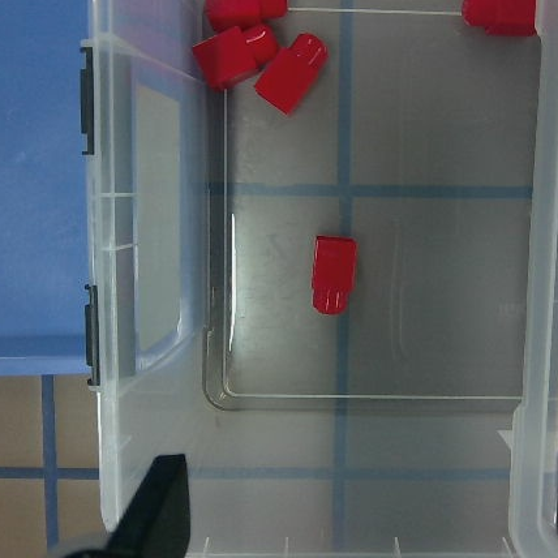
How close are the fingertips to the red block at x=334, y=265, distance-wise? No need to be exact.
29 cm
